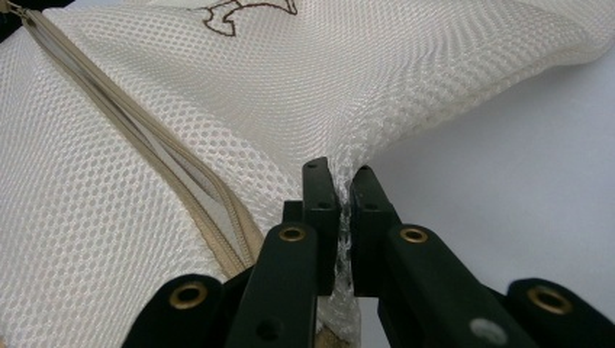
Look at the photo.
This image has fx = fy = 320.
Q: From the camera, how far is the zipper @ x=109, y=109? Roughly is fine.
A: The depth is 16cm.
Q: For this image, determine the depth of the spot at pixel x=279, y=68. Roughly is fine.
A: Looks like 21cm.
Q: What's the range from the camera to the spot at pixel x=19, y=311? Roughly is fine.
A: 12cm or so.
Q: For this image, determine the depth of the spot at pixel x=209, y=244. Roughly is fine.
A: 11cm from the camera.
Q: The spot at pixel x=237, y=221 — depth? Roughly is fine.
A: About 11cm from the camera.
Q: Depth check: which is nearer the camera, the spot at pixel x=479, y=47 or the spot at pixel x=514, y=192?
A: The spot at pixel x=479, y=47 sits closer.
